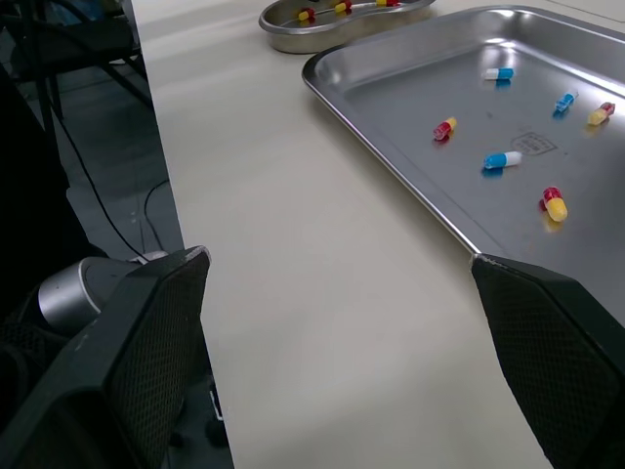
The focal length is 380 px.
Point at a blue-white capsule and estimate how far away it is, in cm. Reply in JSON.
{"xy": [500, 160], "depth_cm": 21.2}
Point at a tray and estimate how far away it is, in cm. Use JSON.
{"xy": [397, 82], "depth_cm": 29.9}
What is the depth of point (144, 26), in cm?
48.4
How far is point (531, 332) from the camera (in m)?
0.076
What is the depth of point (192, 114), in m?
0.302
